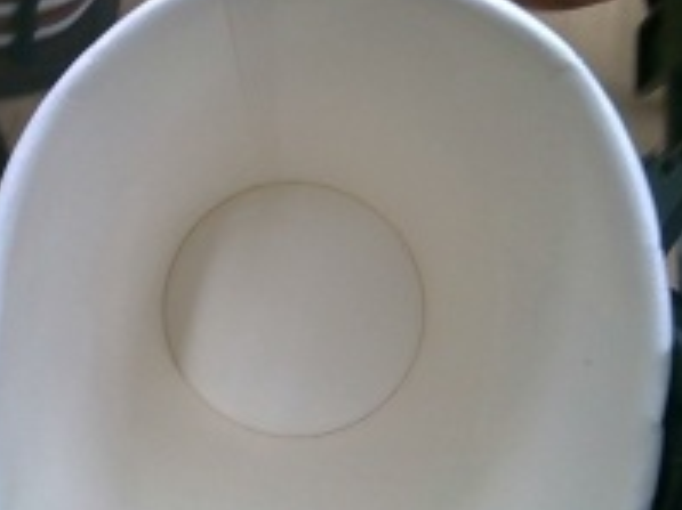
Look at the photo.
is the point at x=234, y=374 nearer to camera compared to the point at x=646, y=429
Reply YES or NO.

NO.

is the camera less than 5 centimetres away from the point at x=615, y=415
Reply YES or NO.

NO.

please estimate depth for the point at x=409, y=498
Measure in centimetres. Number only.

9.5

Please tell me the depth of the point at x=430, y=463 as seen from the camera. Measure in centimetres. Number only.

9.7

